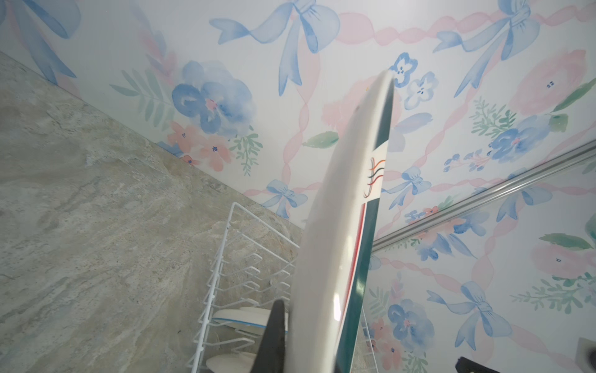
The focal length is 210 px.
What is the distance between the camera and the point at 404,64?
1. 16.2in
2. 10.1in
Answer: 1
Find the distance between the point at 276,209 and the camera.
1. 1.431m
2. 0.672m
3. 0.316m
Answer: 2
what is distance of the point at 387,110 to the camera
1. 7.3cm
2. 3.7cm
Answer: 1
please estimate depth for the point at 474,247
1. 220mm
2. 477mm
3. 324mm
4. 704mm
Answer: 4
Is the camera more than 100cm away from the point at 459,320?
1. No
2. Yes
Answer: 1
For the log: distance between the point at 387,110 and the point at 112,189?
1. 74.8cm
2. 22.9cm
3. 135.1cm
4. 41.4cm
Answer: 4
